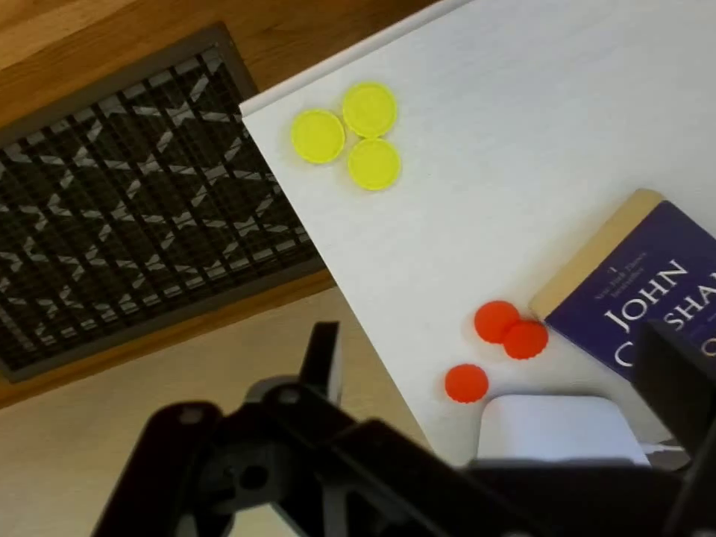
1. Can you tell if the spot at pixel (224, 323) is closer to the camera than the spot at pixel (500, 379)?
no
2. Not the pixel distance, the real one: how far is the spot at pixel (224, 323) from the spot at pixel (256, 373)?
21.8 centimetres
3. Give me the depth of the spot at pixel (256, 373).
97.8 centimetres
4. How far does the spot at pixel (289, 193) sit from the spot at pixel (500, 379)?
20.4 centimetres
